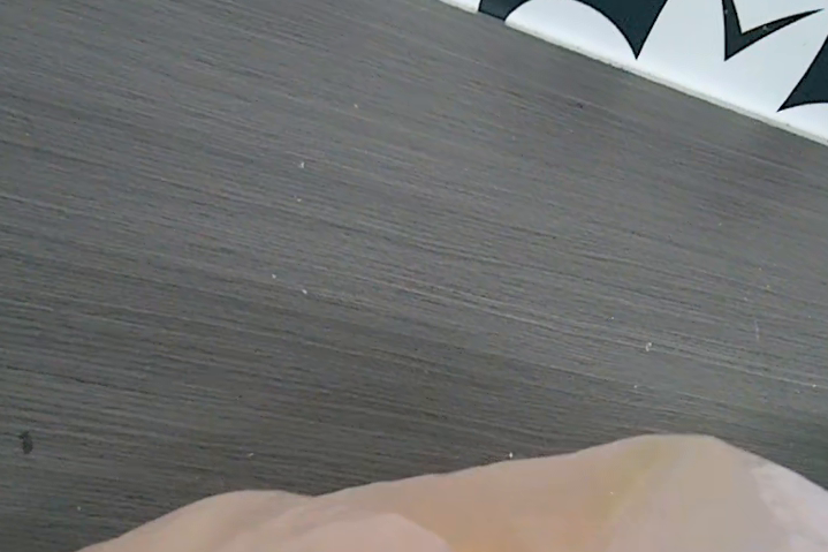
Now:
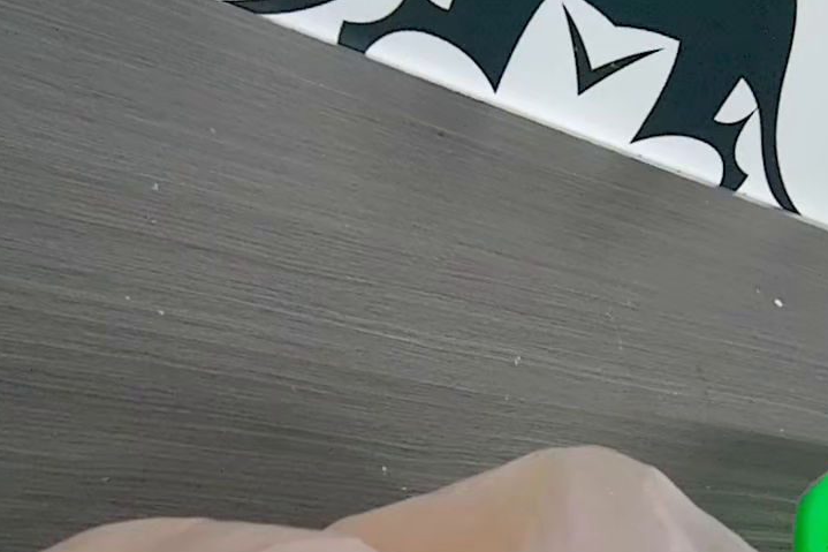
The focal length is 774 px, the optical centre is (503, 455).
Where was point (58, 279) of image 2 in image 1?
[210, 257]
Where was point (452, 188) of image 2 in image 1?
[588, 163]
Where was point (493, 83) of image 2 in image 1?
[634, 49]
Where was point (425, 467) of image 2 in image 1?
[551, 454]
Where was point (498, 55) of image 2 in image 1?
[641, 20]
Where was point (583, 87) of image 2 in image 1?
[730, 51]
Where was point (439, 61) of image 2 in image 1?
[580, 27]
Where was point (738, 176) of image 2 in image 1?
out of view
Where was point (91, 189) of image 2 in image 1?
[242, 168]
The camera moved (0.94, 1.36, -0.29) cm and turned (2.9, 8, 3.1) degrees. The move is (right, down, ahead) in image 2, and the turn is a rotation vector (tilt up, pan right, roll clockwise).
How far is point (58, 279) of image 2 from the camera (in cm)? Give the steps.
Same point in image 1: (210, 257)
Lens distortion: small, but non-square pixels can throw off triangulation
Depth by eye ≈ 34.1 cm
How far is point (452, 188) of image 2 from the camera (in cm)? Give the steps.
Same point in image 1: (588, 163)
Lens distortion: small, but non-square pixels can throw off triangulation
Depth by eye ≈ 49.1 cm
